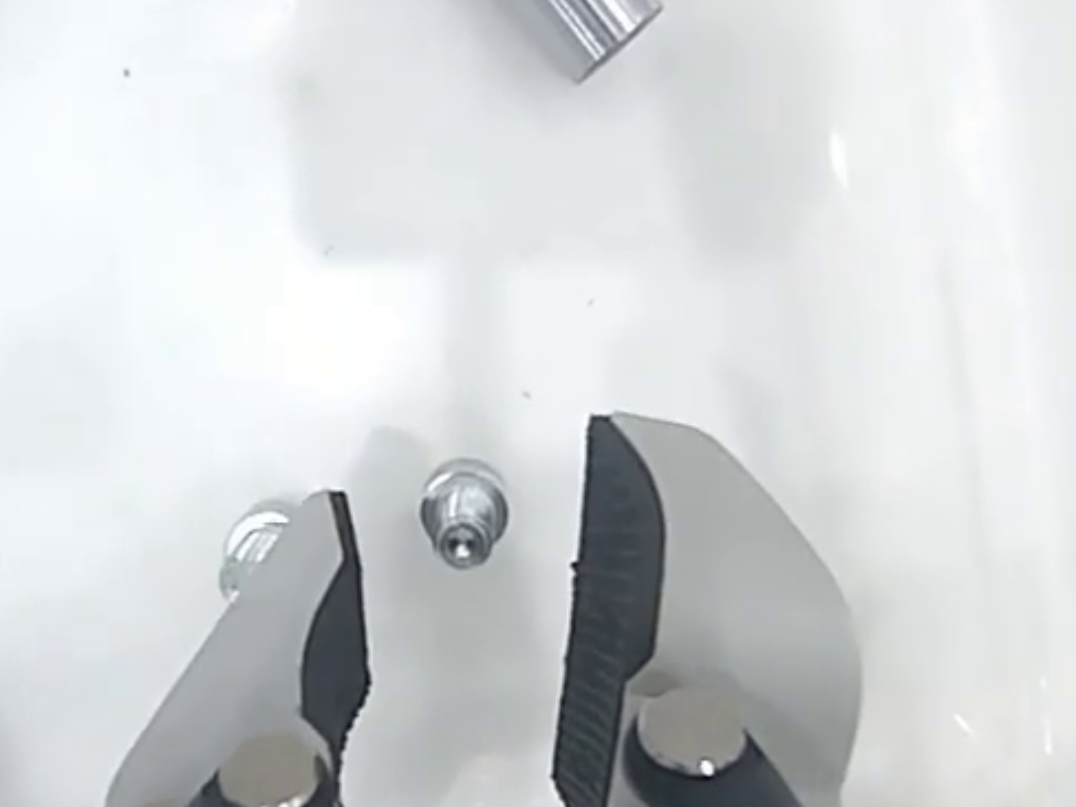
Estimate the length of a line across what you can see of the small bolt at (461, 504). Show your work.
Actual size ≈ 1.6 cm
Edges: (448, 465), (482, 565)
Apparent size = √((482 - 448)² + (565 - 465)²) = 106 px
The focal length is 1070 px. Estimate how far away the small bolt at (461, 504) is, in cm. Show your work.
Depth = focal length × actual size / apparent size = 1070 × 1.6 / 106 = 16.2 cm
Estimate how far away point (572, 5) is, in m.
0.14
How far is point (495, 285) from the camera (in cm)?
15.3
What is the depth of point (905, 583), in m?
0.16
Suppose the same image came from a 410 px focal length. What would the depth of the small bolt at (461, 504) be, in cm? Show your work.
Depth = focal length × actual size / apparent size = 410 × 1.6 / 106 = 6.2 cm
